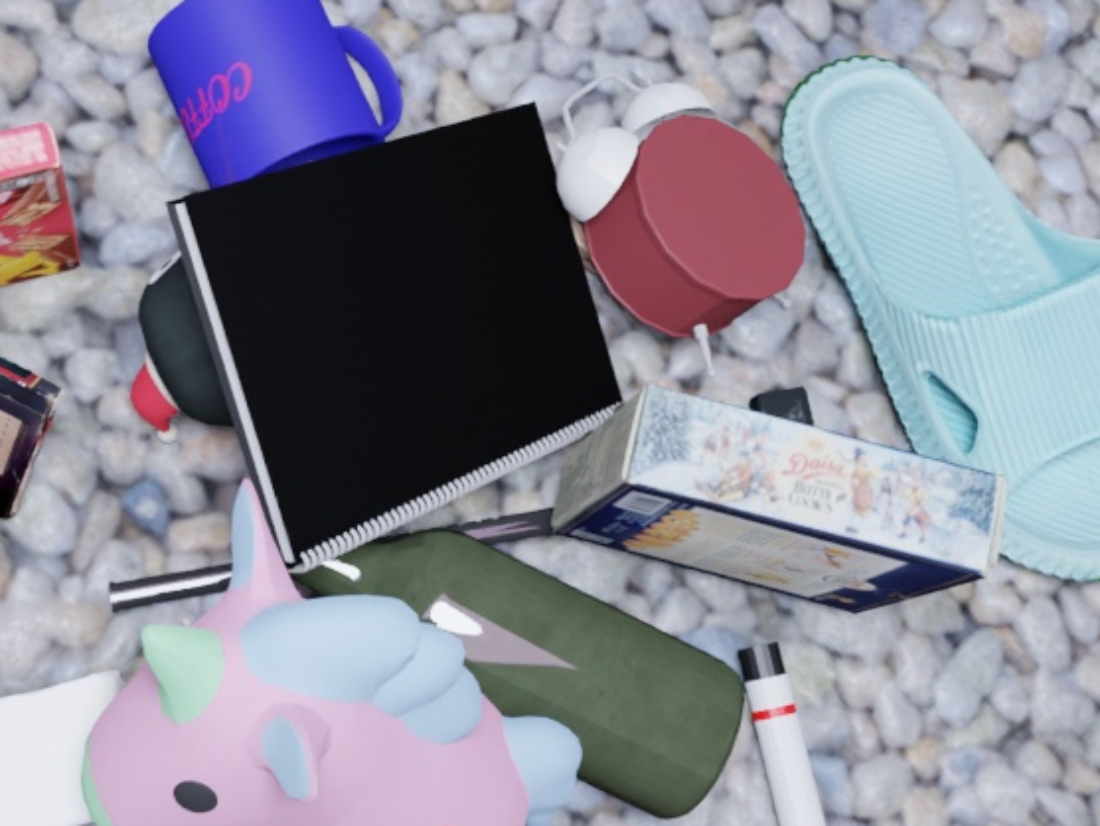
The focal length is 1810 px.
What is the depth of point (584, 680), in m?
0.720
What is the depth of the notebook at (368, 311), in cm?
75.1
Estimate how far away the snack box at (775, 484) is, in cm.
73.8
